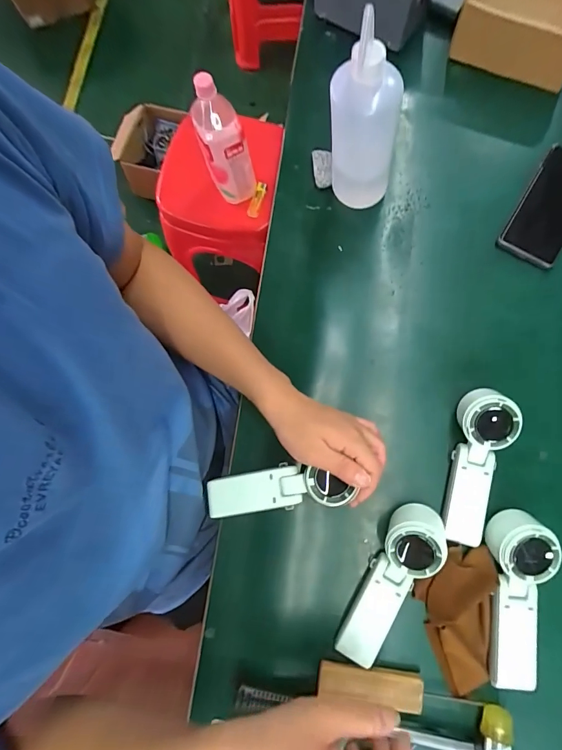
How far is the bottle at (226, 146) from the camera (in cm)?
68.9
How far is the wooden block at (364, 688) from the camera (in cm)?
37.6
